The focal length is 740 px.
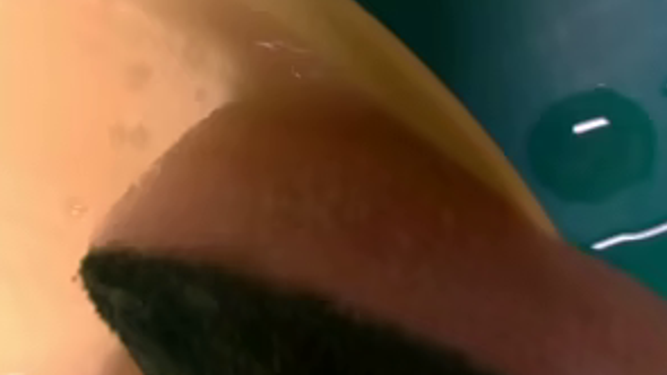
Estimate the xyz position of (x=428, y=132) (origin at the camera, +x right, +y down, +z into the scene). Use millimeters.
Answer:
(11, -6, 85)

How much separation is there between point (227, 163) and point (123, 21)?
1.9cm

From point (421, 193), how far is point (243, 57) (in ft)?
0.082

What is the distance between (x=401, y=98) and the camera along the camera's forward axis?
0.085 m

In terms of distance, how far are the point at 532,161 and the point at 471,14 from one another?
0.018m

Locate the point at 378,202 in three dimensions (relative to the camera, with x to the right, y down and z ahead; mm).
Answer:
(5, 2, 81)

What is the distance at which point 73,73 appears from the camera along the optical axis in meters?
0.086

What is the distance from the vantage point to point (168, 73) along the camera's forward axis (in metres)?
0.085

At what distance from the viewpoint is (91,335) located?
9.2 cm

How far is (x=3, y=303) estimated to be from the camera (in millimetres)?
91

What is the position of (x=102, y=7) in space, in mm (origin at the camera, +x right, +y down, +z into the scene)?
(-25, -19, 83)

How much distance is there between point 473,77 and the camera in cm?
8.6

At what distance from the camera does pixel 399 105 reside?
0.278 feet

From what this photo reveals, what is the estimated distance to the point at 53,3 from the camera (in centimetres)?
8.4

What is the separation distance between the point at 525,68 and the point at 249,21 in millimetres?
32

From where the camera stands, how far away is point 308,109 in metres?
0.085
